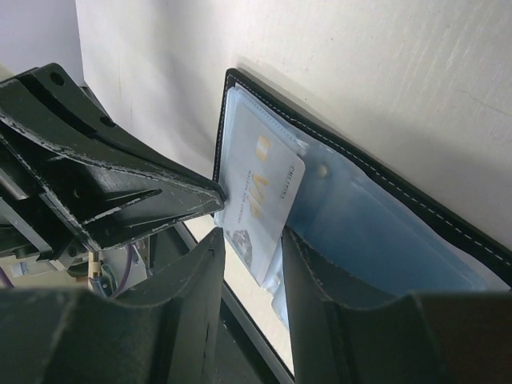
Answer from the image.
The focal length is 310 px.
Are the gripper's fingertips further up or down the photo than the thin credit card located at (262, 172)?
down
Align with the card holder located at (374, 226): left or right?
right
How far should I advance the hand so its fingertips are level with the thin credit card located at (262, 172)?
0.9 inches
